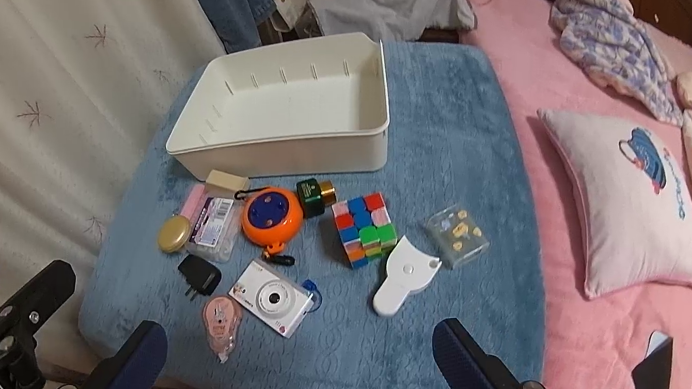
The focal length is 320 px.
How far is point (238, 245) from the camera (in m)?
0.407
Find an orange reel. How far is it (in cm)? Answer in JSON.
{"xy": [270, 220], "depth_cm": 36.9}
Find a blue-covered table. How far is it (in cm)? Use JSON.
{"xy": [450, 175], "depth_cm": 37.2}
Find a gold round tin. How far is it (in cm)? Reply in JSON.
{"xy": [174, 235], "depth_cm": 38.9}
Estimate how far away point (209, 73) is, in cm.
51.2
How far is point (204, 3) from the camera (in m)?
0.668
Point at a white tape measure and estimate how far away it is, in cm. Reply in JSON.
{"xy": [401, 277], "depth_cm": 31.2}
